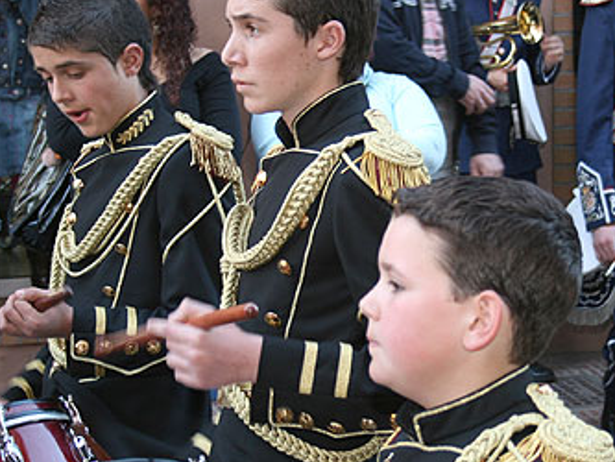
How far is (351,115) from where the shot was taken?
2.89 m

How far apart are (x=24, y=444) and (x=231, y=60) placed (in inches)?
34.1

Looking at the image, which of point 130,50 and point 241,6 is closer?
point 241,6

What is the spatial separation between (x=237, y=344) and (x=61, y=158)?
250 centimetres

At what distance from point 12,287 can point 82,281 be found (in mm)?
3534

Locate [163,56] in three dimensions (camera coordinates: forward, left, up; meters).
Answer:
(5.24, 0.50, 0.61)

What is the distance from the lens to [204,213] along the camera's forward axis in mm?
3269

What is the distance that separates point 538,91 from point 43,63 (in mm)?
3847

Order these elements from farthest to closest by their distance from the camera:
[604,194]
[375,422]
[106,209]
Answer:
1. [604,194]
2. [106,209]
3. [375,422]

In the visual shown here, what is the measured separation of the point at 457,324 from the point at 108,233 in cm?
137

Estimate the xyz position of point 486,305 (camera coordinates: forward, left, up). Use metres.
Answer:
(2.10, -0.26, -0.11)

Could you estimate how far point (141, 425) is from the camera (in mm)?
3352

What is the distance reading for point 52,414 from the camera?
3042 millimetres

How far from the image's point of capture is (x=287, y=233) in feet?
9.15

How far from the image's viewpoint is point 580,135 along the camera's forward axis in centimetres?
559

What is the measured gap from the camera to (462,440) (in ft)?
7.03

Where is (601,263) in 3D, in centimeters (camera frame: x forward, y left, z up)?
(553, -111, -12)

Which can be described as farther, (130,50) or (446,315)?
(130,50)

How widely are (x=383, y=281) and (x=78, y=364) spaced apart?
1.24 meters

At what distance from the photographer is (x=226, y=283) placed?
9.69 feet

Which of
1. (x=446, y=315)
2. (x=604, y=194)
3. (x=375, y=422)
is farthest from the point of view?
(x=604, y=194)

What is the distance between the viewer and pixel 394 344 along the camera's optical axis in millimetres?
2139
